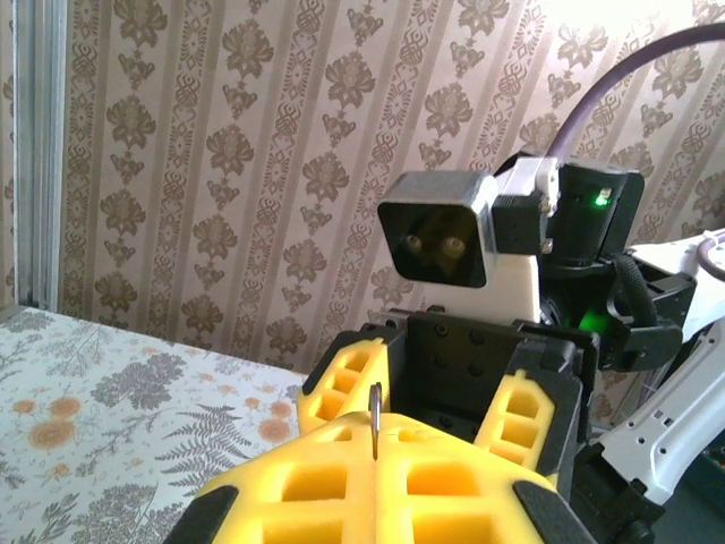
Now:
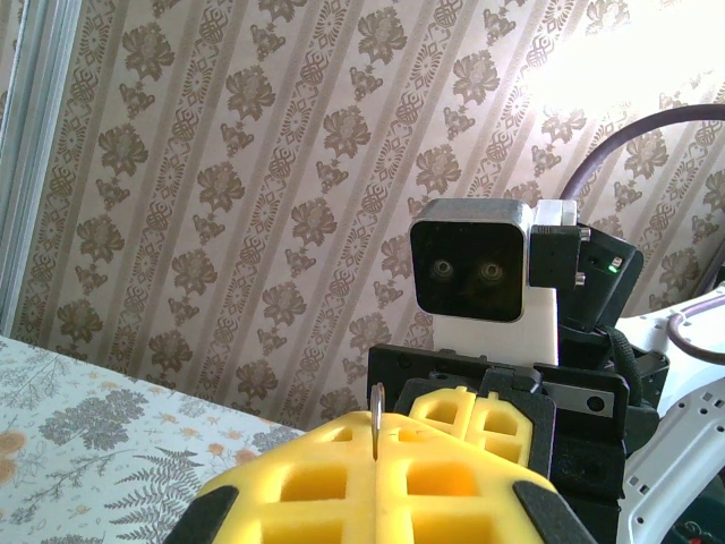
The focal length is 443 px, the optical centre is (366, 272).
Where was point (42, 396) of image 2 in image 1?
[90, 364]
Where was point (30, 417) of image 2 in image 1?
[81, 384]
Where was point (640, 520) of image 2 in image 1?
[663, 451]
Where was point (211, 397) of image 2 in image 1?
[245, 354]
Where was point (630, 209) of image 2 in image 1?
[659, 133]
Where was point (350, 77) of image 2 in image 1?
[348, 20]
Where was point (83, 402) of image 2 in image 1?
[127, 368]
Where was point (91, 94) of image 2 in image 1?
[92, 68]
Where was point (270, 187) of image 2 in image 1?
[278, 146]
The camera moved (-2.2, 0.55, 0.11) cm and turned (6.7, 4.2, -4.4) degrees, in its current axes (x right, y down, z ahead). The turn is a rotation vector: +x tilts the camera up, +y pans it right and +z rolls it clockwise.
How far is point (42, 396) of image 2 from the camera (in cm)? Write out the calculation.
Same point in image 1: (90, 364)
Lens distortion: small
Without the rotation = (90, 364) rotated by (-6.7, -4.2, 4.4) degrees = (24, 401)
Shift in x = 24 - 42 = -18 px
Pixels from centre = 24 - 366 = -342 px
Depth = (focal length · move right - pixels from centre · move ahead) / shift = (443 · (-2.2) - (-342) · 0.11) / (-18) = (-974.6 - (-37.62)) / (-18) = -936.98 / (-18) = 52.1 cm
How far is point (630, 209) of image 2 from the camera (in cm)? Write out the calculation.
Same point in image 1: (659, 133)
Lens distortion: small
Without the rotation = (659, 133) rotated by (-6.7, -4.2, 4.4) degrees = (615, 213)
Shift in x = 615 - 630 = -15 px
Pixels from centre = 615 - 366 = 249 px
Depth = (focal length · move right - pixels from centre · move ahead) / shift = (443 · (-2.2) - 249 · 0.11) / (-15) = (-974.6 - 27.39) / (-15) = -1001.99 / (-15) = 66.8 cm
